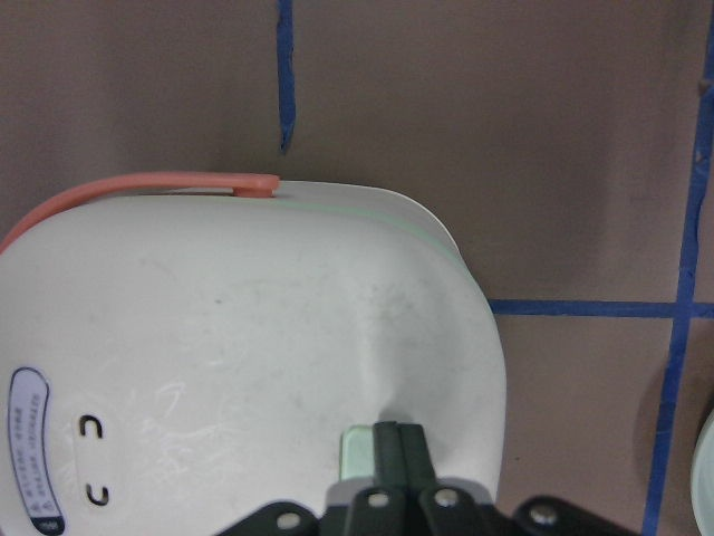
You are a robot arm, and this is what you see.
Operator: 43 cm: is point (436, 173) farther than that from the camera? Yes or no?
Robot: no
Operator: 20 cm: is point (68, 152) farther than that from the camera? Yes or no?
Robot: yes
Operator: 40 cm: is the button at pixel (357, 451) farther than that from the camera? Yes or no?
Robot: no
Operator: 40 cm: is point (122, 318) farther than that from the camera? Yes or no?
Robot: no
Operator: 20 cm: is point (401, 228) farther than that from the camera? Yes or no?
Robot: no
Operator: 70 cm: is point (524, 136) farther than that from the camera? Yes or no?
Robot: no
